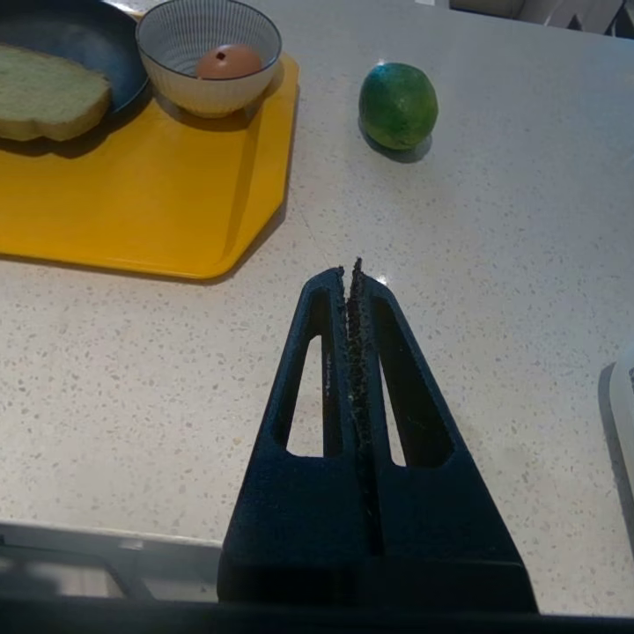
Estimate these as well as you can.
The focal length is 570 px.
the lime at 398,108 aperture needed: 6.3 cm
